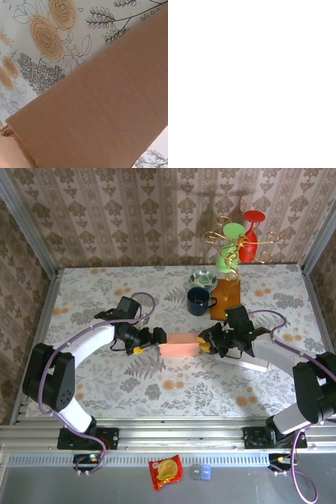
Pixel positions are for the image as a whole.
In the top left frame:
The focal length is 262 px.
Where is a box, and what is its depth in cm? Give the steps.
Pixel: (116, 116)
Endpoints: (65, 78), (142, 153)
Apparent size = sqrt((142 - 65)^2 + (153 - 78)^2) = 107 px
Real size ≈ 4.2 cm
Depth = focal length * real size / apparent size = 262 * 4.2 / 107 = 10.3 cm
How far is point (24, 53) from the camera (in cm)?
27.1
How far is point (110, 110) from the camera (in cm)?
10.0
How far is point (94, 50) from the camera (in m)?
0.19
